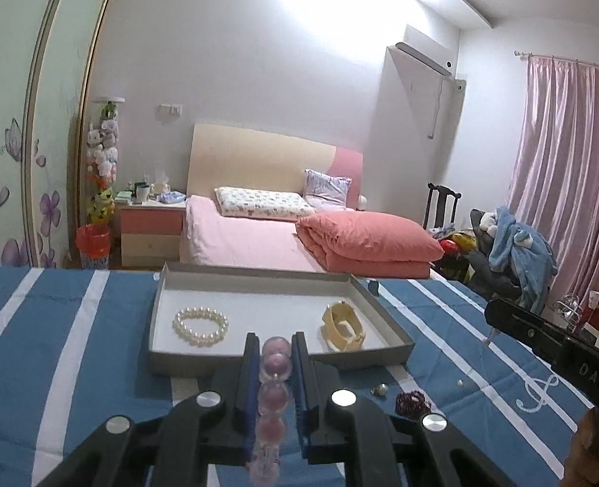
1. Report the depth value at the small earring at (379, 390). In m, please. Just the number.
0.303
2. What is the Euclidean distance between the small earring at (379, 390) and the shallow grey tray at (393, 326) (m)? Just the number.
0.125
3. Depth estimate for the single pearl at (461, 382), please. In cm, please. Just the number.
34.4
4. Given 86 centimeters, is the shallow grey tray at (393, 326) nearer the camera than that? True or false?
true
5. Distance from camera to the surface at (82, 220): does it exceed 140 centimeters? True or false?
true
